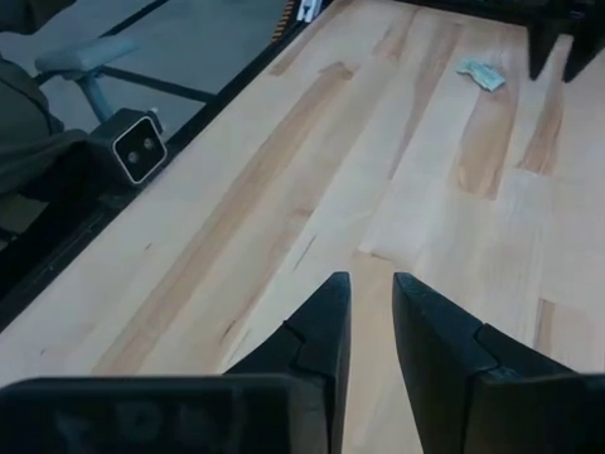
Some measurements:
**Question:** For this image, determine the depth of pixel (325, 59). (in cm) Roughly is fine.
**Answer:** Roughly 47 cm.

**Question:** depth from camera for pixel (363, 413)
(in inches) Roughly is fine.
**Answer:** 9 in from the camera.

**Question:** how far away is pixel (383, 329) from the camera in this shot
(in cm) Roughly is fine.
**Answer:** 26 cm, roughly.

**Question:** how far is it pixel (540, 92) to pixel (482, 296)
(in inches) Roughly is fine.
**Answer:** Around 11 in.

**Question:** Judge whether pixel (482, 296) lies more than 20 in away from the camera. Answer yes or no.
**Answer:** no

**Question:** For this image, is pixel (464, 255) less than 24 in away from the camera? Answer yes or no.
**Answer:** yes

